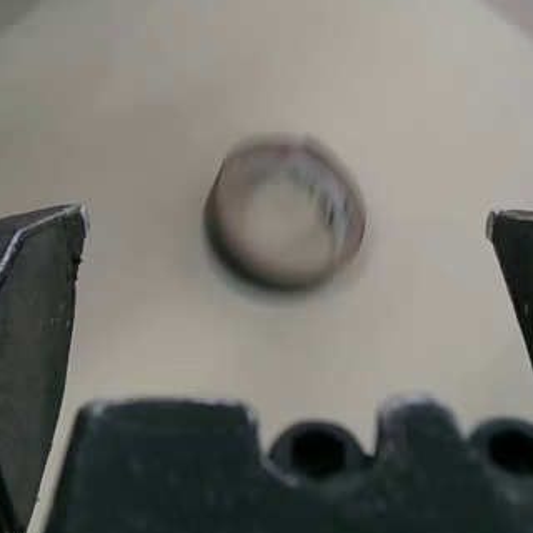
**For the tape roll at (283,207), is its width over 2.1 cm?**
yep

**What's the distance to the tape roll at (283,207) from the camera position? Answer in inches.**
around 9.0 in

